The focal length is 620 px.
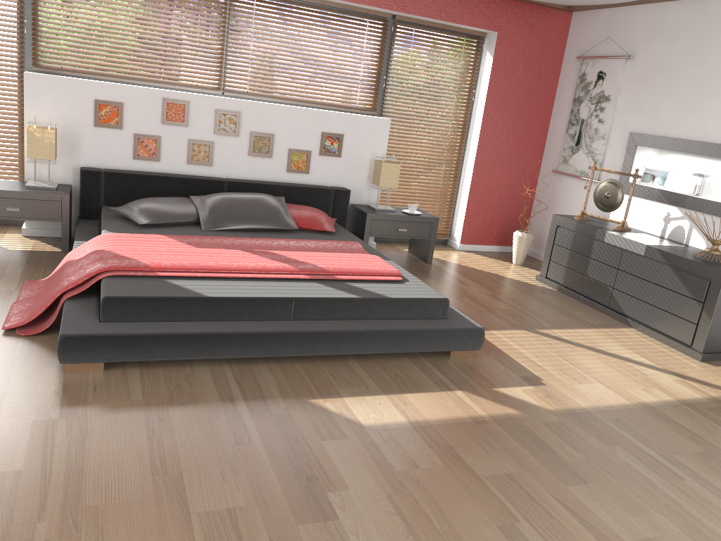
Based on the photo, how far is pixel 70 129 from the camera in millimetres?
4660

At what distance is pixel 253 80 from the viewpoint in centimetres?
531

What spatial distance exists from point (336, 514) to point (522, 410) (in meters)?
1.28

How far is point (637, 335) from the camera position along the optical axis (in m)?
4.40

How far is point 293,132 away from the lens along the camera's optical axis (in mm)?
5284

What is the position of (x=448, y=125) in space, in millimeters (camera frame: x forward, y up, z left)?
(6122, 1419, -866)

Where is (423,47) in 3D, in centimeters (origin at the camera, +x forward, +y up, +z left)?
(584, 208, -59)

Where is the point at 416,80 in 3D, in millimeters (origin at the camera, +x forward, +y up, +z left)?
(5843, 1776, -524)

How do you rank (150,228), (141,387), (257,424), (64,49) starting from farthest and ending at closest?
(64,49)
(150,228)
(141,387)
(257,424)

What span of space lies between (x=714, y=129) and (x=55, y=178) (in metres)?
4.94

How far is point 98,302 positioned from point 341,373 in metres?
1.26

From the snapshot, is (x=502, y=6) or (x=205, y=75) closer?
(x=205, y=75)

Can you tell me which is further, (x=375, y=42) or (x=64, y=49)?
(x=375, y=42)

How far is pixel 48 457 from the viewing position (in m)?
2.16

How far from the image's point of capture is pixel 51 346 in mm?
2999

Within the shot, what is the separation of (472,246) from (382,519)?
4.57m

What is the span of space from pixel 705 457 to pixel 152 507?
2.35m

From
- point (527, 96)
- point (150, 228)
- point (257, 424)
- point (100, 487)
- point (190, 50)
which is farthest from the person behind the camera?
point (527, 96)

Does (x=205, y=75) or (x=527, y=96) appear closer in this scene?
(x=205, y=75)

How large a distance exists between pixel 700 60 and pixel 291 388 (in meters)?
4.05

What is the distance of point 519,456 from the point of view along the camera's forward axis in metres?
2.60

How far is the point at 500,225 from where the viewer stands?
21.2 ft

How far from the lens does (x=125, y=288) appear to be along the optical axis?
9.87ft
